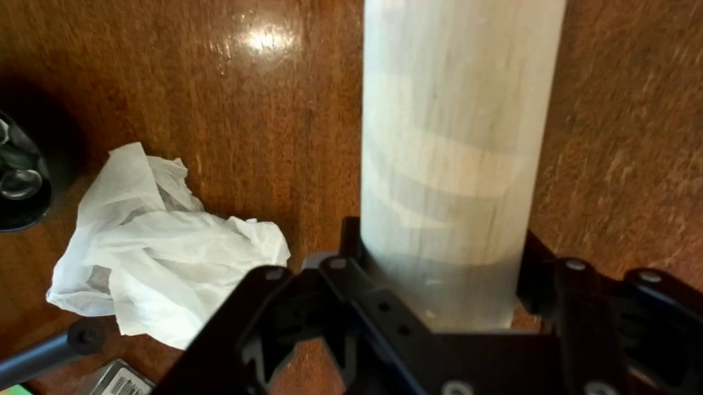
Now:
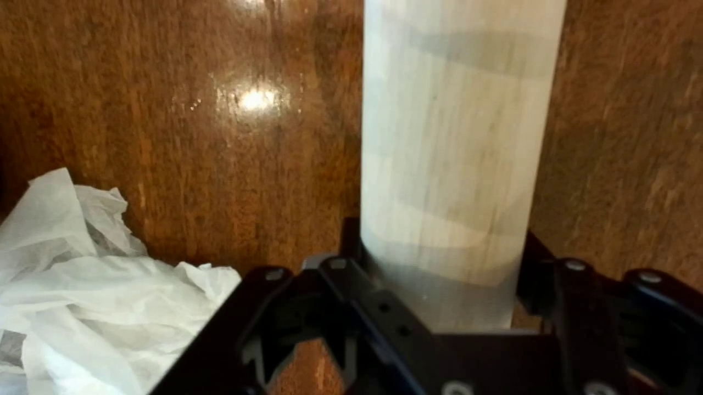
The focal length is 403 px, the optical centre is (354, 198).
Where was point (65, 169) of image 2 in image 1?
[138, 143]
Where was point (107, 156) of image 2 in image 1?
[171, 132]
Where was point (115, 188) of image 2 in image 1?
[178, 159]
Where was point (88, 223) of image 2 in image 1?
[158, 185]
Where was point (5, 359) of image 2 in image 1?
[94, 287]
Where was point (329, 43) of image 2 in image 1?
[351, 45]
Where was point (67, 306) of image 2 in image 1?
[143, 248]
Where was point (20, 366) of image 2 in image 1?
[107, 293]
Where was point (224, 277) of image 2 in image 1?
[268, 229]
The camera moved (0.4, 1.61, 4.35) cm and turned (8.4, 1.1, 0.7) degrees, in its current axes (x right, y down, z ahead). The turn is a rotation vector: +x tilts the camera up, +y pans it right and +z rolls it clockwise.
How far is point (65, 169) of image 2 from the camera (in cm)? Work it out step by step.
Same point in image 1: (138, 143)
Lens distortion: small
Without the rotation = (138, 143) rotated by (-8.4, -1.1, -0.7) degrees = (130, 205)
Disparity in x = 130 − 65 = 65 px
Pixels from centre = 130 − 354 = -224 px
Depth = (focal length × move right − pixels from centre × move ahead) / disparity = (403 × 0.4 − (-224) × 4.35) / 65 = (161.2 − (-974.4)) / 65 = 1135.6 / 65 = 17.5 cm
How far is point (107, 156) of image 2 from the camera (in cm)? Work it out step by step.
Same point in image 1: (171, 132)
Lens distortion: small
Without the rotation = (171, 132) rotated by (-8.4, -1.1, -0.7) degrees = (164, 194)
Disparity in x = 164 − 107 = 57 px
Pixels from centre = 164 − 354 = -190 px
Depth = (focal length × move right − pixels from centre × move ahead) / disparity = (403 × 0.4 − (-190) × 4.35) / 57 = (161.2 − (-826.5)) / 57 = 987.7 / 57 = 17.3 cm
